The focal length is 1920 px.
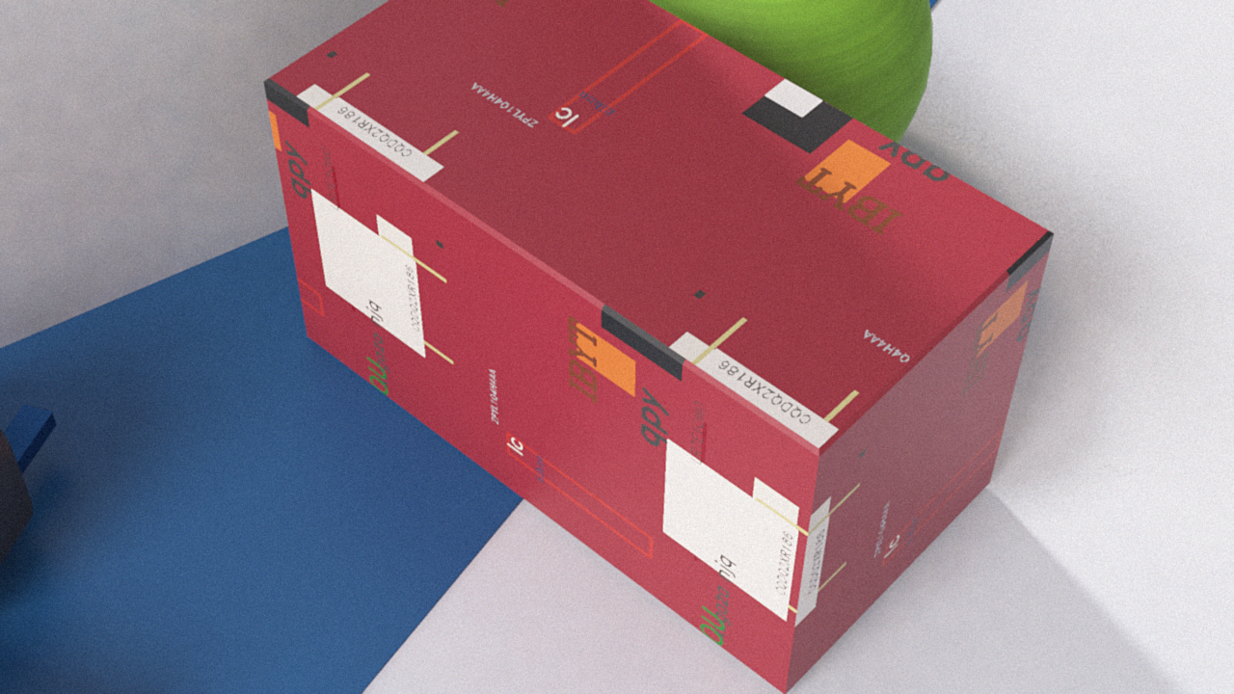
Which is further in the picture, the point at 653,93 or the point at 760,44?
the point at 760,44

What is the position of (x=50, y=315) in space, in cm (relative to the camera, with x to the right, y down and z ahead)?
(-11.9, -0.7, 40.5)

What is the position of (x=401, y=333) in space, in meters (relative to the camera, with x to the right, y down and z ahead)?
(-0.042, -0.003, 0.372)

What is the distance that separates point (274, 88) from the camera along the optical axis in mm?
350

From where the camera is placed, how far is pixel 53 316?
0.405 metres

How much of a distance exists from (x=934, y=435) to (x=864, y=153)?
51mm

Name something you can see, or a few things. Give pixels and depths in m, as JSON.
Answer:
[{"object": "box", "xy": [659, 298], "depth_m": 0.316}]

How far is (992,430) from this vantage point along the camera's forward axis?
362mm

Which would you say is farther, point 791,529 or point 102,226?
point 102,226

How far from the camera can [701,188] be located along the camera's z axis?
0.333 m

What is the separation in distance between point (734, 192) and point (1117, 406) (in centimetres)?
11.2

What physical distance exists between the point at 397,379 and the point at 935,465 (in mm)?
110

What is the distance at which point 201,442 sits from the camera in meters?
0.387

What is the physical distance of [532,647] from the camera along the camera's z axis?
357 mm

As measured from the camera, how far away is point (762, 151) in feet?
1.112

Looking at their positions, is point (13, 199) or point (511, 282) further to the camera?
point (13, 199)

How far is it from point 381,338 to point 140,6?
78mm

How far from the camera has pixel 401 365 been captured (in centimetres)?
38.1
